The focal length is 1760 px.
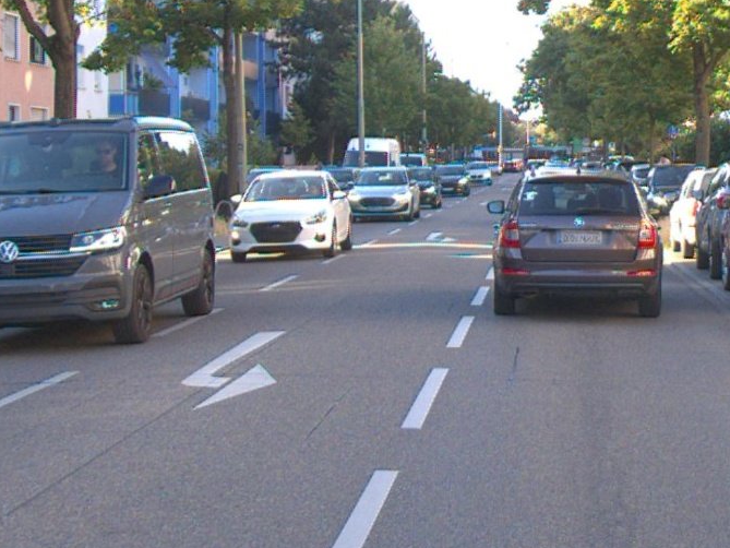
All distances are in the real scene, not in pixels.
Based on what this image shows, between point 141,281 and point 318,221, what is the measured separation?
15.0 metres

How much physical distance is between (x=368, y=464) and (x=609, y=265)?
8013mm

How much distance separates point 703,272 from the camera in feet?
82.1

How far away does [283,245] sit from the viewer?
3070 centimetres

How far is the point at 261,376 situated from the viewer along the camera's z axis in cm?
1280

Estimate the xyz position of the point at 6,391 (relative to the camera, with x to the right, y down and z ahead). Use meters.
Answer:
(-2.47, 0.77, 12.71)

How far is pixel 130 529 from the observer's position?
7.52 meters

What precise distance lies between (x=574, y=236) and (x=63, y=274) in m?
4.71

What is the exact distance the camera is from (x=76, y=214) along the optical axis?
15809 mm

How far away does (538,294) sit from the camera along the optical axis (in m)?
16.9

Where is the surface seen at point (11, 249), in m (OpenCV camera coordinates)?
(-3.04, -0.21, 15.79)

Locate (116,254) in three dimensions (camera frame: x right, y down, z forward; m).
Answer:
(-2.14, -0.17, 15.72)

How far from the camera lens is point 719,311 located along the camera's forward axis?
18.5 meters

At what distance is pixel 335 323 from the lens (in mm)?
17033

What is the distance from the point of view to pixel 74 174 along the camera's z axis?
1785 cm

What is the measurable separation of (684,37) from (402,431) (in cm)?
2409

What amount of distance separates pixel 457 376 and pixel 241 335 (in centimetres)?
358
